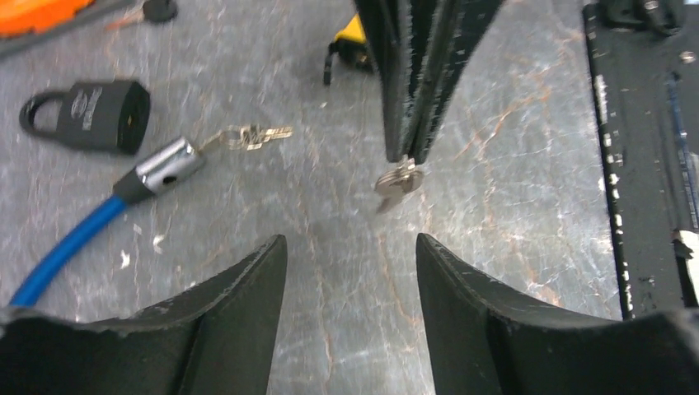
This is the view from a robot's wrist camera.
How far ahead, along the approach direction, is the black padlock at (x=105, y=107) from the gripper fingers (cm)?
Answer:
13.0 cm.
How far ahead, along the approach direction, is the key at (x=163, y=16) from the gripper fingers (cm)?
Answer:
23.3 cm.
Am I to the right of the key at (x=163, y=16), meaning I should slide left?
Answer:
Yes.
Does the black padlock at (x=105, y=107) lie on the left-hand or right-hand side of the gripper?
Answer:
Left.
